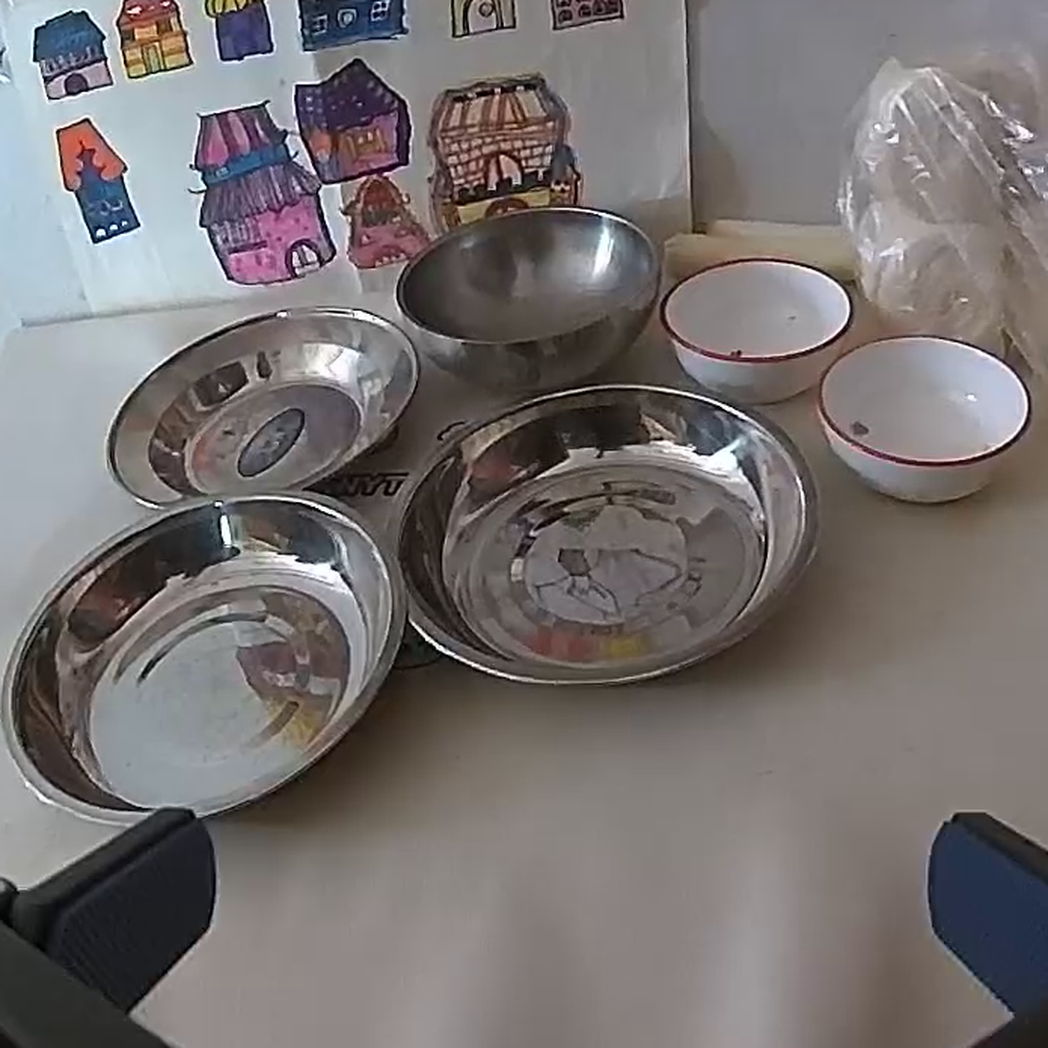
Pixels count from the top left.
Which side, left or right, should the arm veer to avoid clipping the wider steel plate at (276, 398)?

right

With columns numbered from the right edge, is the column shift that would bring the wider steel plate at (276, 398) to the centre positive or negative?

negative

